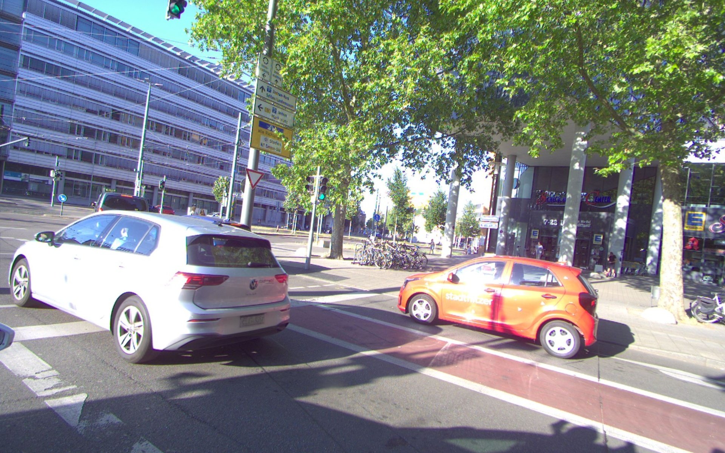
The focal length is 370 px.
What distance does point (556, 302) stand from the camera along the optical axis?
606 centimetres

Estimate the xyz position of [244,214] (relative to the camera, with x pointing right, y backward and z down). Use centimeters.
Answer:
(-2399, -7459, -417)

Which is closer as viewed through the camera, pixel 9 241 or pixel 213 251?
pixel 213 251

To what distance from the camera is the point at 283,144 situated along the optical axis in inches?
611

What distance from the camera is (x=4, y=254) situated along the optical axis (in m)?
8.81

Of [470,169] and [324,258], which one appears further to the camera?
[470,169]

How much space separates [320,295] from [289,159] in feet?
27.8

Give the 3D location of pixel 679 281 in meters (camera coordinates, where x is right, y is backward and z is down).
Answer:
(9.41, -11.11, 1.30)

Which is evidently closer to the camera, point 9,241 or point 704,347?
point 704,347

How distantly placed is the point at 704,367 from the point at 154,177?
216 feet

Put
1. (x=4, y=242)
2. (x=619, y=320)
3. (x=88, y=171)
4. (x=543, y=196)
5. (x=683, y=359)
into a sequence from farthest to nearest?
(x=88, y=171)
(x=543, y=196)
(x=4, y=242)
(x=619, y=320)
(x=683, y=359)

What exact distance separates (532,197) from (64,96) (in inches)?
2335

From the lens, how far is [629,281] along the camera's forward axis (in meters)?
25.0

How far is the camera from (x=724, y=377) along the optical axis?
614cm

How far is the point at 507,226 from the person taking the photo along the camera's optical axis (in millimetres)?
35026

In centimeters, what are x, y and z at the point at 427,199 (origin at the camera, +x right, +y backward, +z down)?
(830, -4885, -469)

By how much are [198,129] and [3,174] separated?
25.9 m

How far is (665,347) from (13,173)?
65.6 metres

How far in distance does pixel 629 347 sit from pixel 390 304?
16.2 feet

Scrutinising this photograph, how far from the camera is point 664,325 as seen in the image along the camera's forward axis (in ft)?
32.3

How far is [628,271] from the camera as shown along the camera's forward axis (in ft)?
101

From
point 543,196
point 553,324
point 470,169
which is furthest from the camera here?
point 543,196

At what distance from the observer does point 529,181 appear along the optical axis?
39675 millimetres
